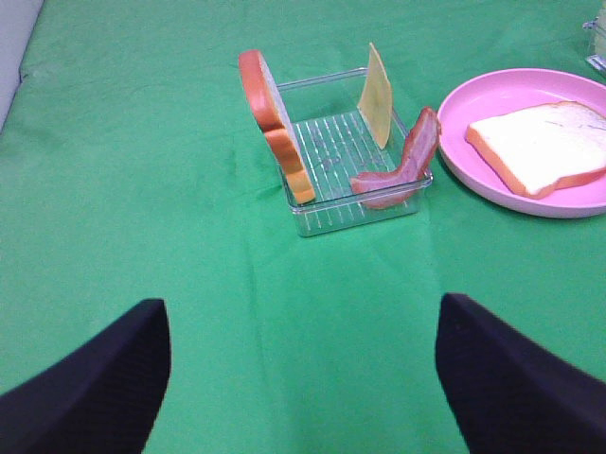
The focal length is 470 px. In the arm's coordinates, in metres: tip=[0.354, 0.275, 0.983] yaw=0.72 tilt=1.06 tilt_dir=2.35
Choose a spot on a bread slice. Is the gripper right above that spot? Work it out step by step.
Bread slice: at (276, 124)
Going straight down, the gripper lands: below the image
Offset right in the image ≈ -0.031 m
Offset up in the image ≈ 0.251 m
Image right, in the arm's axes = (cos(yaw), sin(yaw)) = (cos(0.72), sin(0.72)) = (0.752, 0.659)
Image up, in the arm's axes = (-sin(yaw), cos(yaw)) = (-0.659, 0.752)
Move = offset right × image right + offset up × image up = -0.031 × (0.752, 0.659) + 0.251 × (-0.659, 0.752) = (-0.189, 0.168) m
Target = tip + move = (0.354, 0.275) + (-0.189, 0.168) = (0.165, 0.443) m
Length of the move = √((-0.189)² + 0.168²) = 0.253 m
Lined up (within 0.02 m)? 0.253 ≥ 0.02, so no
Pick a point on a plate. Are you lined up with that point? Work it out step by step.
Plate: at (454, 142)
Going straight down, the gripper lands: below the image
Offset right in the image ≈ 0.148 m
Offset up in the image ≈ 0.323 m
Image right, in the arm's axes = (cos(yaw), sin(yaw)) = (cos(0.72), sin(0.72)) = (0.752, 0.659)
Image up, in the arm's axes = (-sin(yaw), cos(yaw)) = (-0.659, 0.752)
Move = offset right × image right + offset up × image up = 0.148 × (0.752, 0.659) + 0.323 × (-0.659, 0.752) = (-0.102, 0.340) m
Target = tip + move = (0.354, 0.275) + (-0.102, 0.340) = (0.252, 0.615) m
Length of the move = √((-0.102)² + 0.340²) = 0.355 m
Lined up (within 0.02 m)? 0.355 ≥ 0.02, so no
